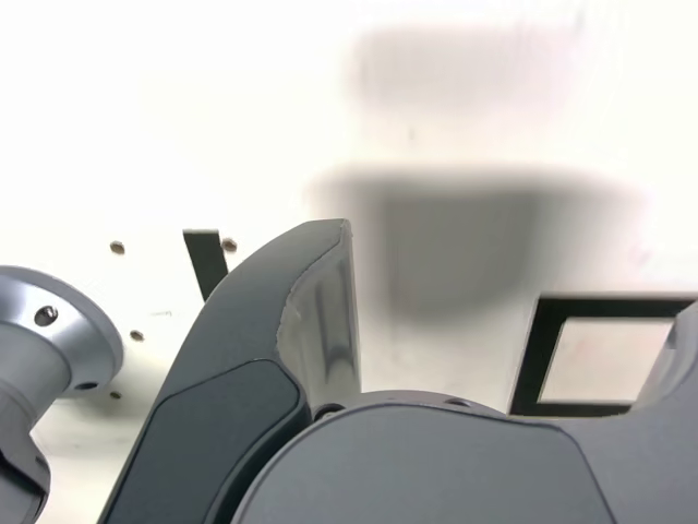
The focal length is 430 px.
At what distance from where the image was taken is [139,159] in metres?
0.205

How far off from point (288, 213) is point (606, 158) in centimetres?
14.9

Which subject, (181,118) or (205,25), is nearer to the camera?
(205,25)

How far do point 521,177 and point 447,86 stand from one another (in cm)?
5.5

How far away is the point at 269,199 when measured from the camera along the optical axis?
0.212m

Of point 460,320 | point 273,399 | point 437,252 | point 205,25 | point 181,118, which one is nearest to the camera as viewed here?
point 273,399

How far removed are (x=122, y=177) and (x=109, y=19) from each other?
0.070m

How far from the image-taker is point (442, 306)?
0.790ft

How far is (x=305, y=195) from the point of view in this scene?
0.209m

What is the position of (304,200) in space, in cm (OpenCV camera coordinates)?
(-2.0, -3.1, 21.1)

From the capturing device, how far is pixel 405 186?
0.202m

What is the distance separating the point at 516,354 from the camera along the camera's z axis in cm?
25.7

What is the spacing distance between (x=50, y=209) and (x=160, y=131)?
0.273 feet

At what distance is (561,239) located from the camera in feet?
0.695

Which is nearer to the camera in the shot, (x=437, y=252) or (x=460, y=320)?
(x=437, y=252)

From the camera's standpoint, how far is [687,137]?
0.592 feet

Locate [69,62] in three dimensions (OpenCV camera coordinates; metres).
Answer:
(-0.119, -0.086, 0.182)

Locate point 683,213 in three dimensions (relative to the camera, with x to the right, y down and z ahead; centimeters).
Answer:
(16.0, -2.3, 19.9)

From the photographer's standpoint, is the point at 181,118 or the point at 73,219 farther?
the point at 73,219

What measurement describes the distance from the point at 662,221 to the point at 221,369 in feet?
0.720

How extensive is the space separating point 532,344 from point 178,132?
22.4 cm

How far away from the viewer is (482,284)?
0.231m

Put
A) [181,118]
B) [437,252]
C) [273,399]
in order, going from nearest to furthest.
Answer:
1. [273,399]
2. [181,118]
3. [437,252]
